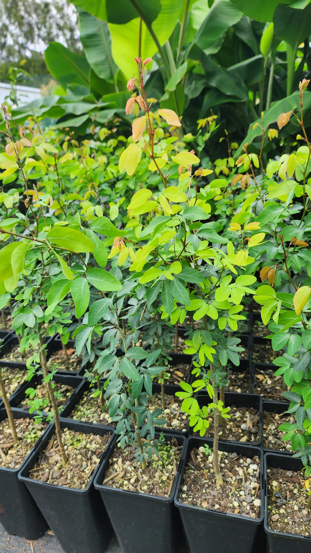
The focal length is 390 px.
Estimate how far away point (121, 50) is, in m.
0.987
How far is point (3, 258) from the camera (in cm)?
29.4
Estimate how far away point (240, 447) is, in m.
0.517
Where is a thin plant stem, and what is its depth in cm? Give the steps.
Pixel: (51, 398)
Endpoints: (39, 330), (64, 465)
Size in pixels = √((64 - 39)² + (465 - 330)²) = 137 px
Real size ≈ 18.4 cm
Depth = focal length × real size / size in pixels = 390 × 18.4 / 137 = 52.4 cm
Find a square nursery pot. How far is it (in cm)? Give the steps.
Pixel: (56, 379)
Endpoints: (10, 397), (83, 384)
Size in pixels = √((83 - 10)² + (397 - 384)²) = 74 px
Real size ≈ 12.5 cm
Depth = focal length × real size / size in pixels = 390 × 12.5 / 74 = 65.9 cm
